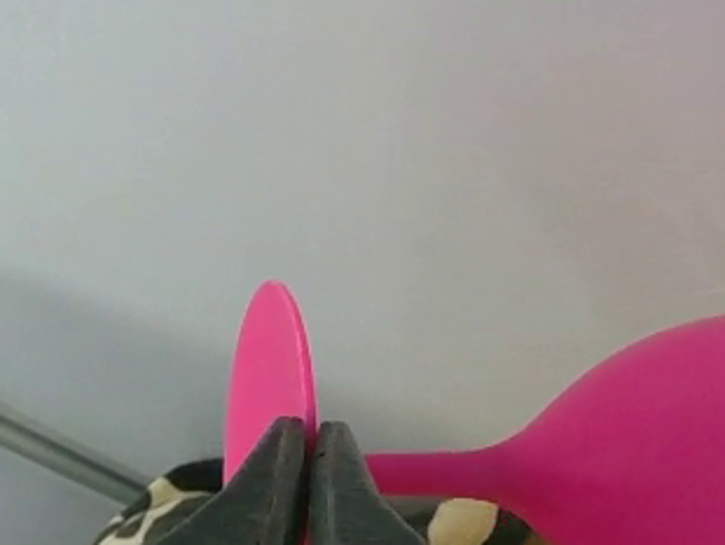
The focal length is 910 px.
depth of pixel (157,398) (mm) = 655
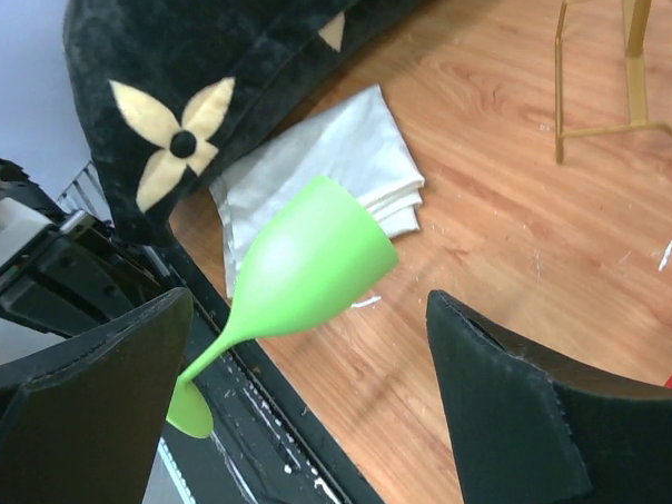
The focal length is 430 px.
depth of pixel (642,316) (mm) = 327
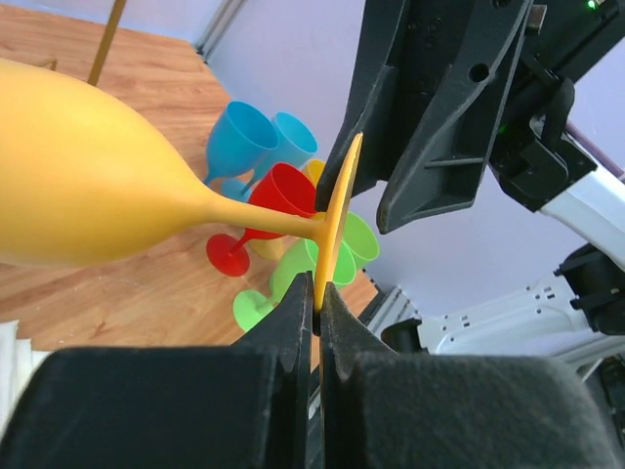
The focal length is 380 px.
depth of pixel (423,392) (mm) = 32
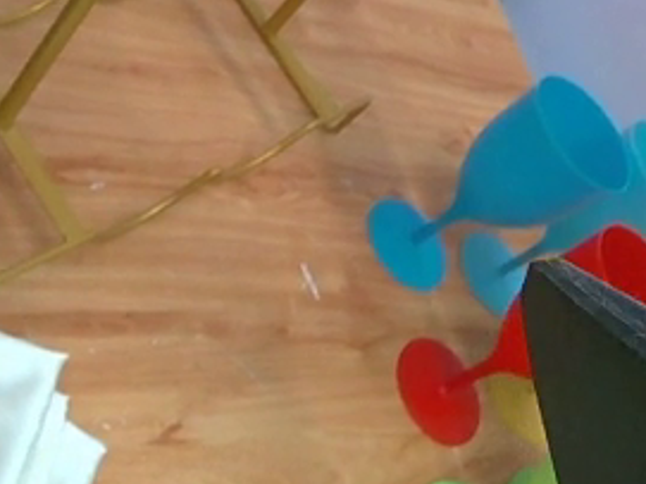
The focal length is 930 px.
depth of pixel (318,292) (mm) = 615
